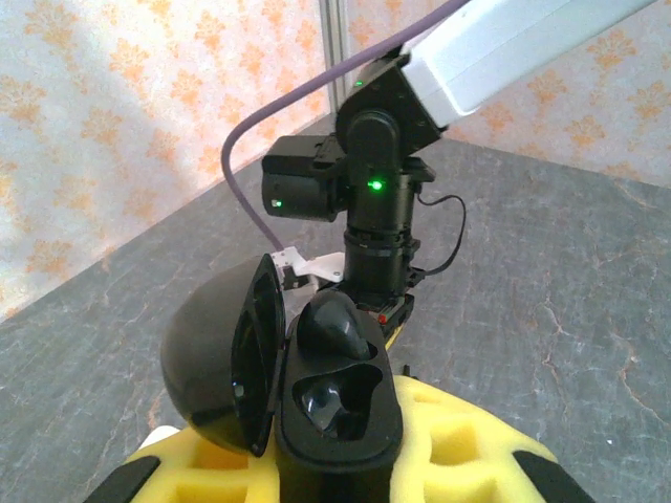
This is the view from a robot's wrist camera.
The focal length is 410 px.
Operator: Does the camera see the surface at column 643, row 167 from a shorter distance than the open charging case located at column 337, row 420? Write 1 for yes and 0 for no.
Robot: 0
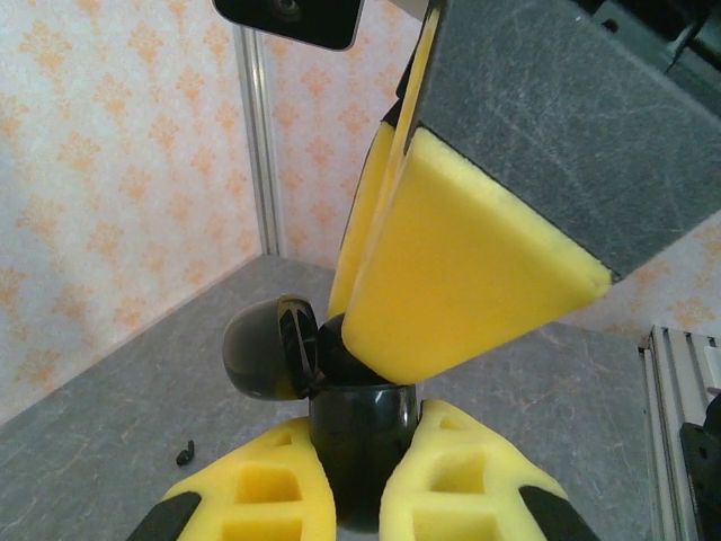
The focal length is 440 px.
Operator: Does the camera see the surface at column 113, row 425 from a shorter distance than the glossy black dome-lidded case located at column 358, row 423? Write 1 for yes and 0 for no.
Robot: 0
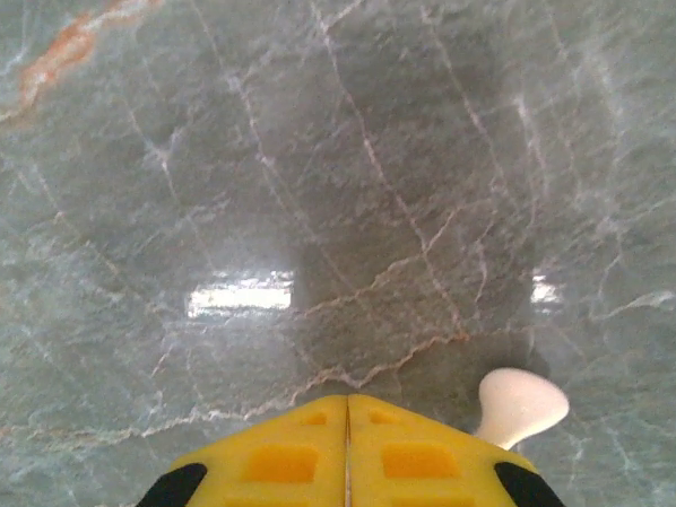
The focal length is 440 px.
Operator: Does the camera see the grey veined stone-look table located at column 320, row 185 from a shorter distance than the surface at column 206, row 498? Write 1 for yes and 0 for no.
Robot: 0
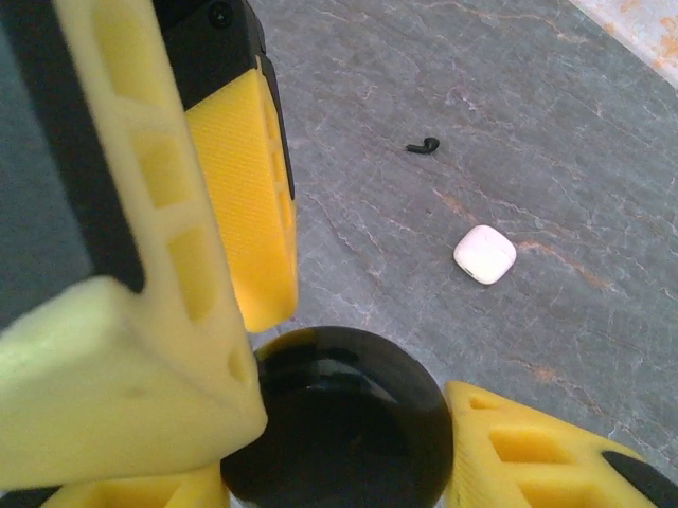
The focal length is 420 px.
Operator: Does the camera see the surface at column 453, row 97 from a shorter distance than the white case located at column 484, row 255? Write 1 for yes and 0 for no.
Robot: 0
